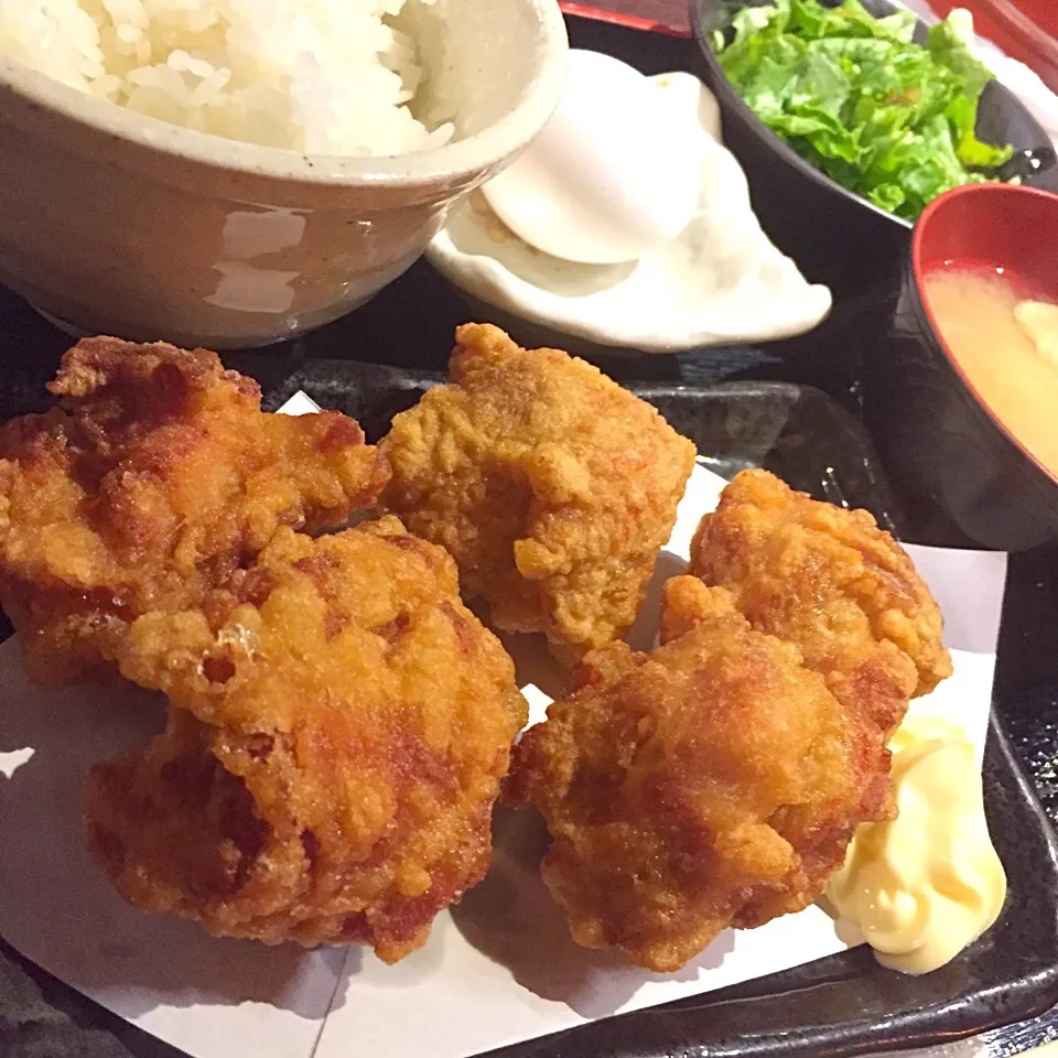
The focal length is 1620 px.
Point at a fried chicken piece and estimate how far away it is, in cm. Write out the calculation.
Position in the image: (314, 746)
Opposite edges: (175, 911), (456, 574)
Size in pixels = √((456 − 175)² + (911 − 574)²) = 439 px
Physical size ≈ 6.5 cm
Depth = focal length × physical size / size in pixels = 1620 × 6.5 / 439 = 24.0 cm
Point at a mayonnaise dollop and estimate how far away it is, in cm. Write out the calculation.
Position in the image: (924, 856)
Opposite edges: (906, 971), (946, 724)
Size in pixels = √((946 − 906)² + (971 − 724)²) = 250 px
Physical size ≈ 4.4 cm
Depth = focal length × physical size / size in pixels = 1620 × 4.4 / 250 = 28.5 cm
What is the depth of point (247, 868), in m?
0.230
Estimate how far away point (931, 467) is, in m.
0.360
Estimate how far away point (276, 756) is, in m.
0.227
